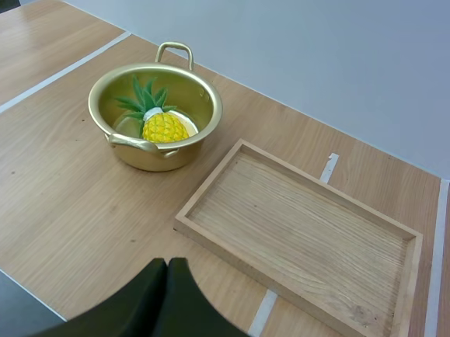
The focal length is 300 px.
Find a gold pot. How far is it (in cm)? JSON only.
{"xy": [197, 100], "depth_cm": 44.1}
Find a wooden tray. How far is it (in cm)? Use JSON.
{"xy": [335, 256], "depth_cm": 35.5}
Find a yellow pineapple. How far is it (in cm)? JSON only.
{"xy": [162, 126], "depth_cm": 37.7}
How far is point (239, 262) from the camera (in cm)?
32.9
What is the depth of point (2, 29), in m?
0.55
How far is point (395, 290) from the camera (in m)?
0.34
